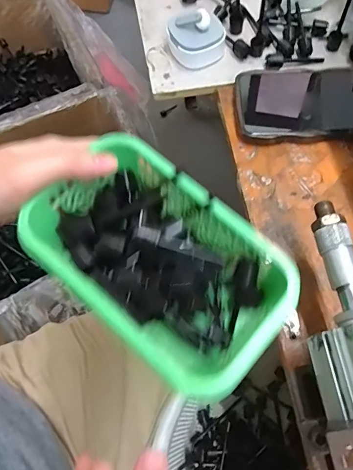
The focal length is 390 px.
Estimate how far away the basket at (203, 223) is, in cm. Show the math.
Endpoints: (51, 185), (252, 368)
True size: about 17.3 cm
Size in pixels = sqrt((252 - 51)^2 + (368 - 185)^2) = 272 px
Distance = focal length * true size / size in pixels = 390 * 17.3 / 272 = 24.8 cm
